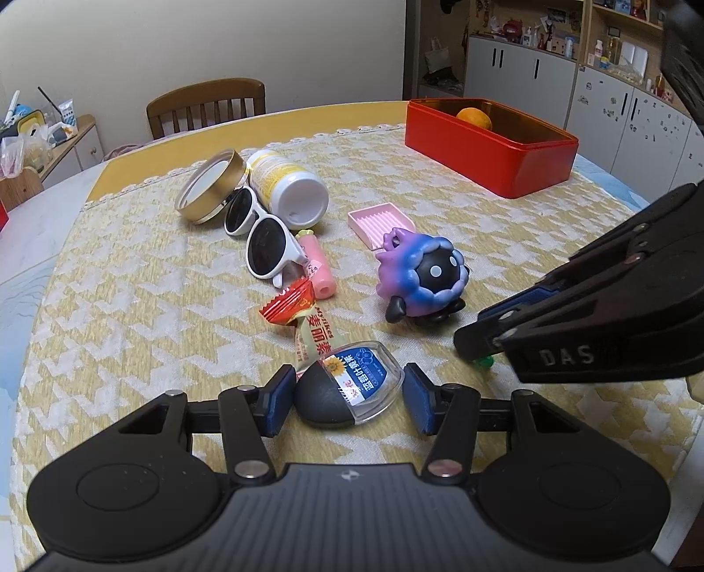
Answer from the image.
From the camera's viewpoint, the closer of the spot at pixel (226,414) and the white bottle at (290,185) is the spot at pixel (226,414).
Of the yellow-and-white cloth at (132,308) and the gold round tin at (211,185), the one nearer the lens is the yellow-and-white cloth.
The picture puts the blue label at (347,387) at a depth of 6in.
